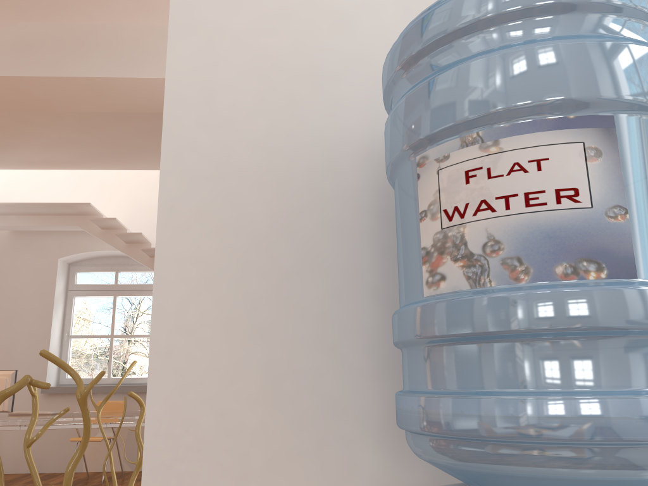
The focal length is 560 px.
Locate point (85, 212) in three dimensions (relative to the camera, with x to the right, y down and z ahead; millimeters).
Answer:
(-2838, -365, 6666)

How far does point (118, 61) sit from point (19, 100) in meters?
0.86

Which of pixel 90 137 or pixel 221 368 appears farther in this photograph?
pixel 90 137

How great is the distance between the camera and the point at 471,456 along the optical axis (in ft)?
1.79

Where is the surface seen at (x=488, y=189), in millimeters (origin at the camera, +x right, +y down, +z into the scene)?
(170, -55, 578)

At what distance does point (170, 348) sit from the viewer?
2.98ft

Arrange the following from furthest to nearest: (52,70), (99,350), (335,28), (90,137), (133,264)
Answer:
(99,350), (133,264), (90,137), (52,70), (335,28)

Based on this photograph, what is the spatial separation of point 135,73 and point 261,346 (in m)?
3.27

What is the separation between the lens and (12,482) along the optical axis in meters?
6.11

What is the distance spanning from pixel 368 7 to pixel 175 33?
37cm

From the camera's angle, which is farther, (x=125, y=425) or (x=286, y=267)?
(x=125, y=425)

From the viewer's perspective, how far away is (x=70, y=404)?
272 inches

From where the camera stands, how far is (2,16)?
368 centimetres

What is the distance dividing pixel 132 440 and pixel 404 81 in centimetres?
711

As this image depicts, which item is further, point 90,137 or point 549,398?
point 90,137

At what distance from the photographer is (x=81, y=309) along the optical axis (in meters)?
9.25

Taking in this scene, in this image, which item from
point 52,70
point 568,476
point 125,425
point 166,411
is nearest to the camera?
point 568,476

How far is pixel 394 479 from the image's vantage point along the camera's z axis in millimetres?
878

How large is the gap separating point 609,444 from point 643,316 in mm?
118

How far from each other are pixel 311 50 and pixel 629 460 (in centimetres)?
84

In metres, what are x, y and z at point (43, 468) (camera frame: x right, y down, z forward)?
(-3.37, 2.71, 6.73)

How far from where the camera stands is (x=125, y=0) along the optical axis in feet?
11.7

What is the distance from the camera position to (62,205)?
639 centimetres
